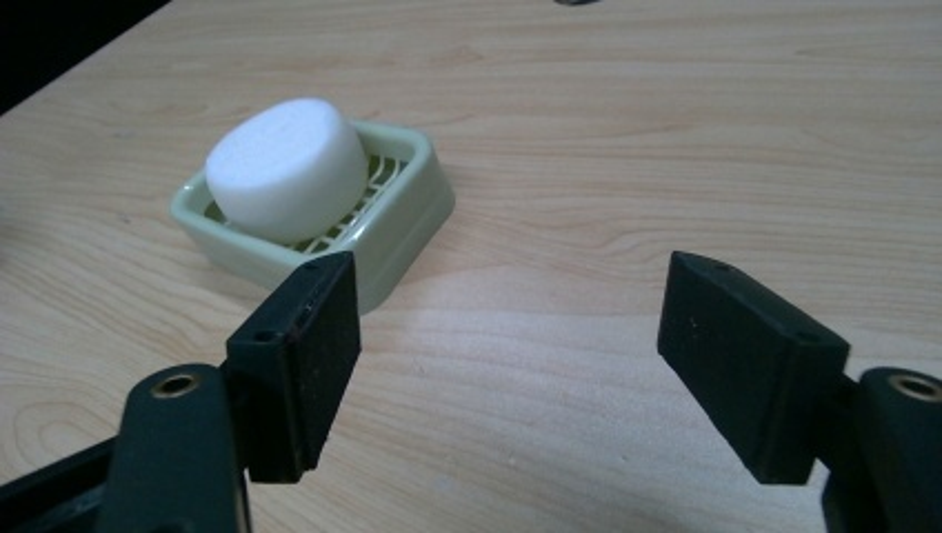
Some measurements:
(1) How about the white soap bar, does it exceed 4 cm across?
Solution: yes
